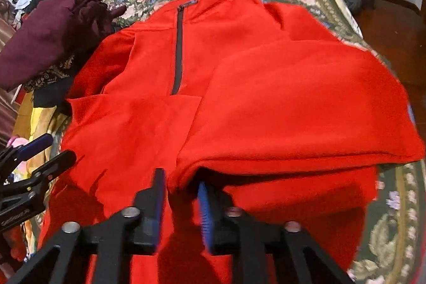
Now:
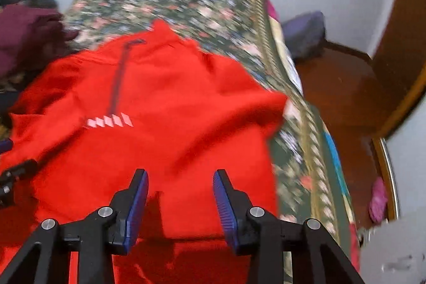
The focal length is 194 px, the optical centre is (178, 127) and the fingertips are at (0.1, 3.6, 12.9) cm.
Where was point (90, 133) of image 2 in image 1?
[155, 102]
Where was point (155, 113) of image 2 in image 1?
[224, 69]
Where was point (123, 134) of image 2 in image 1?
[192, 96]
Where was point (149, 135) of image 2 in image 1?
[221, 92]
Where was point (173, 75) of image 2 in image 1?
[237, 28]
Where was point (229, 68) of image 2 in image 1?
[296, 14]
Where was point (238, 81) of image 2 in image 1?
[310, 28]
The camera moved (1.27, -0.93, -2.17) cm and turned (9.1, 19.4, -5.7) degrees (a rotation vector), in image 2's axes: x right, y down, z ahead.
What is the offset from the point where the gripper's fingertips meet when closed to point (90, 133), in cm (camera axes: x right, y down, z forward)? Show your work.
Same point in image 1: (155, 102)
Lens distortion: small
With the camera's turn undone = (155, 102) rotated by (-9.1, -19.4, 5.7) degrees = (85, 126)
Disparity in y = 126 - 133 = -7 px, too small to triangulate
Depth by eye ~ 23.5 cm
Right of the camera ~ -11.6 cm
Down from the camera ~ 0.8 cm
Offset = (right, down, depth) - fingertips = (-11.6, 0.8, 23.5) - (0.1, 3.6, 12.9) = (-11.7, -2.8, 10.6) cm
Between the fingers? no
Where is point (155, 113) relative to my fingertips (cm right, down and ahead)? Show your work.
Same point in image 1: (224, 69)
Lens distortion: small
With the camera's turn undone = (224, 69) rotated by (-9.1, -19.4, 5.7) degrees = (161, 104)
Disparity in y = 104 - 113 = -9 px, too small to triangulate
Depth by eye ~ 23.2 cm
Right of the camera = (x - centre x) * depth / focal length = (155 - 178) * 23.2 / 194 = -2.8 cm
Down from the camera = (y - centre y) * depth / focal length = (113 - 127) * 23.2 / 194 = -1.7 cm
Offset = (right, down, depth) - fingertips = (-2.8, -1.7, 23.2) - (0.1, 3.6, 12.9) = (-2.9, -5.3, 10.3) cm
Between the fingers? no
